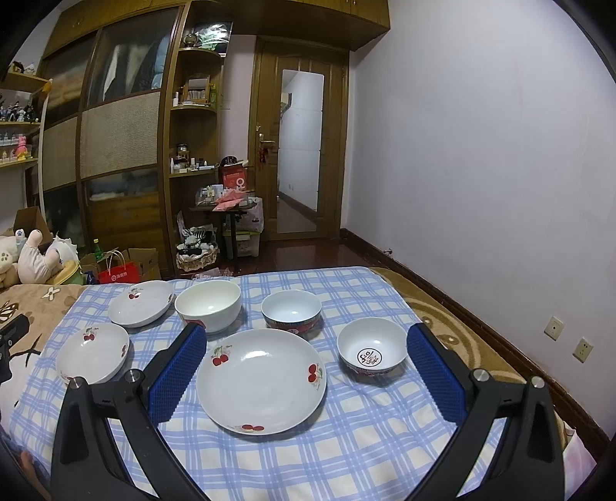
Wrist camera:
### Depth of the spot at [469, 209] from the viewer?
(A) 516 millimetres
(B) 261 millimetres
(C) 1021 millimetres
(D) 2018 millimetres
(C) 1021 millimetres

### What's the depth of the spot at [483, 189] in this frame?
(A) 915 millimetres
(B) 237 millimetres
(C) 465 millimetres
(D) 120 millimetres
(A) 915 millimetres

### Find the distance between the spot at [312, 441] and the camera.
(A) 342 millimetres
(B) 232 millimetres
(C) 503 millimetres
(B) 232 millimetres

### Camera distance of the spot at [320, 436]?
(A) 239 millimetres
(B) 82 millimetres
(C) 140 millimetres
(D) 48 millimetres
(A) 239 millimetres

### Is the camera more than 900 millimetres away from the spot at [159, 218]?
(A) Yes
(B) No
(A) Yes

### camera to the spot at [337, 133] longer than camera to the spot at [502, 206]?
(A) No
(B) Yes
(B) Yes

